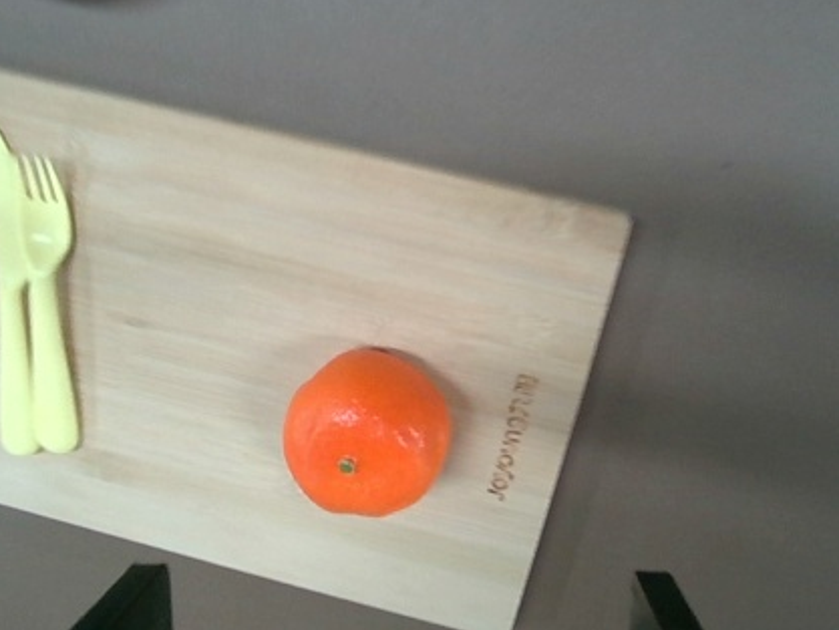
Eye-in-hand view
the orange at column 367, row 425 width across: 7.6 cm
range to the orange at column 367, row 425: 33.7 cm
